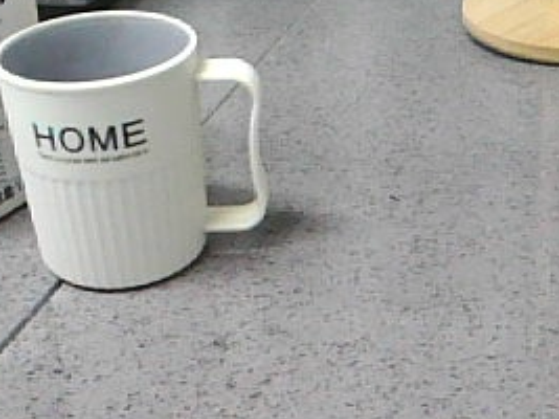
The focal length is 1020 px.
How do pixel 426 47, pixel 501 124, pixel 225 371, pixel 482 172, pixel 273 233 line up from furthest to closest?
pixel 426 47 → pixel 501 124 → pixel 482 172 → pixel 273 233 → pixel 225 371

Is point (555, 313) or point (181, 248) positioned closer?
point (555, 313)

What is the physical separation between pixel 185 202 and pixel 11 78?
0.275 ft

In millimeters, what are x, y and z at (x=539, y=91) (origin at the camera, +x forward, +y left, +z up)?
(580, -143, 65)

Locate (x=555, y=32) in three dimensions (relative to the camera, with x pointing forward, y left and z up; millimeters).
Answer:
(616, -161, 102)

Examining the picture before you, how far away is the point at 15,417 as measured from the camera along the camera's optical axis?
0.36 meters

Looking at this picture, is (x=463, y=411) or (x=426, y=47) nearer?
(x=463, y=411)

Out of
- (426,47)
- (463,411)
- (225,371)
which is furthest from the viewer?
(426,47)

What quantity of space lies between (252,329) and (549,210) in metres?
0.15

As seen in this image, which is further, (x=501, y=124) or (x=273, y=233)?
(x=501, y=124)

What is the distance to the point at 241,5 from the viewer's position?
2.447ft

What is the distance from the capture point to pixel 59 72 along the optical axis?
1.426 feet

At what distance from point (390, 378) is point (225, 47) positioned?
355mm

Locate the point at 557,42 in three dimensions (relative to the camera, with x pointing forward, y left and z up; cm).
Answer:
(60.5, -15.9, 9.5)

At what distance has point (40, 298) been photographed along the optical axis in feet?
1.41

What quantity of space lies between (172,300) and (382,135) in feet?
0.58

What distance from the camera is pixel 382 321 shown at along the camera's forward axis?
40.1 centimetres

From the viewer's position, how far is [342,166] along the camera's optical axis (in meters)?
0.52

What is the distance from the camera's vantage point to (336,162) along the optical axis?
0.52 m

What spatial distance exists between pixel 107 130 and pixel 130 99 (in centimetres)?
1.5

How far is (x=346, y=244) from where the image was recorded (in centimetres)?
45.2

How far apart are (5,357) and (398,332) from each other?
153 mm

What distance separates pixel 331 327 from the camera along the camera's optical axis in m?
0.40
